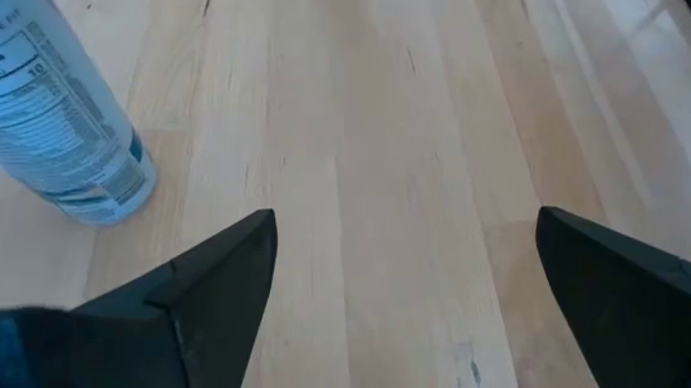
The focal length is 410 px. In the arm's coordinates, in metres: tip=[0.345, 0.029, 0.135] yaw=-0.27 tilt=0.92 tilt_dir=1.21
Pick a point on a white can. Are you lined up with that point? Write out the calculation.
White can: pixel (48, 126)
Going straight down, the gripper lands at: (358, 328)
Error right in the picture: about -0.132 m
Error up in the picture: about 0.055 m
Picture right, in the arm's axes = (cos(yaw), sin(yaw)) = (cos(-0.27), sin(-0.27)) = (0.964, -0.267)
Picture up, in the arm's axes = (-sin(yaw), cos(yaw)) = (0.267, 0.964)
Move = error right * picture right + error up * picture up = -0.132 * (0.964, -0.267) + 0.055 * (0.267, 0.964) = (-0.113, 0.088) m
New position = tip + move = (0.345, 0.029) + (-0.113, 0.088) = (0.232, 0.117) m
Distance to move = sqrt((-0.113)^2 + 0.088^2) = 0.143 m
Lined up (within 0.02 m)? 0.143 >= 0.02, so no
